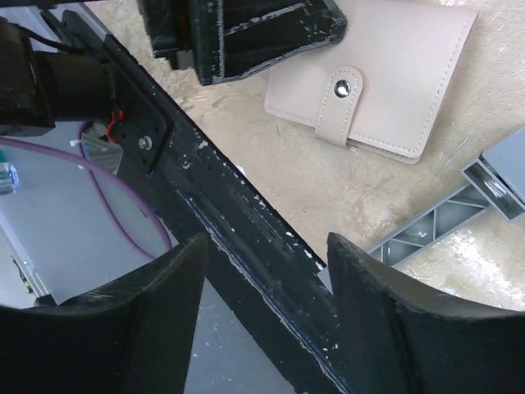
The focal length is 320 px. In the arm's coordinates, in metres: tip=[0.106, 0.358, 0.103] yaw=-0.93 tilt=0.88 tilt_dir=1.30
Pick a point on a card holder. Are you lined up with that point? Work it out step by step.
Card holder: pixel (369, 90)
Spot straight below the gripper: (346, 204)
Offset right in the picture ≈ 0.020 m
Offset up in the picture ≈ 0.070 m
Picture right, in the arm's axes = (cos(yaw), sin(yaw)) = (cos(-0.93), sin(-0.93)) = (0.598, -0.802)
Picture up, in the arm's axes = (-sin(yaw), cos(yaw)) = (0.802, 0.598)
Move = offset right × picture right + offset up × picture up = 0.020 × (0.598, -0.802) + 0.070 × (0.802, 0.598) = (0.068, 0.026) m
New position = tip + move = (0.106, 0.358) + (0.068, 0.026) = (0.174, 0.384) m
Distance to move = √(0.068² + 0.026²) = 0.073 m
Lined up (within 0.02 m)? 0.073 ≥ 0.02, so no
